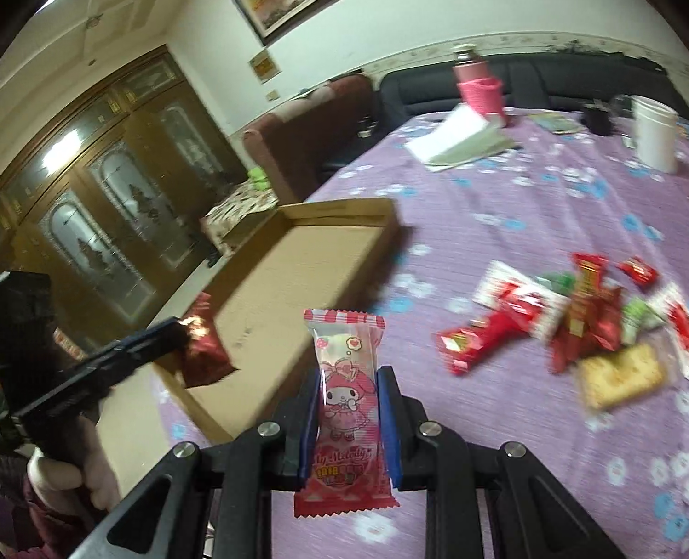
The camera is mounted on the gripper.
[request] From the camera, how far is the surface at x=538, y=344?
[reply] 0.165 m
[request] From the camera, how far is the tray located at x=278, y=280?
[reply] 0.348 m
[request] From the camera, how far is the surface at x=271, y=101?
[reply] 2.243 m
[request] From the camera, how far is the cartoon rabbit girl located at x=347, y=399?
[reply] 0.101 m
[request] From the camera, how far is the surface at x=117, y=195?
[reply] 2.116 m
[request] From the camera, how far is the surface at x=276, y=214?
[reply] 0.425 m
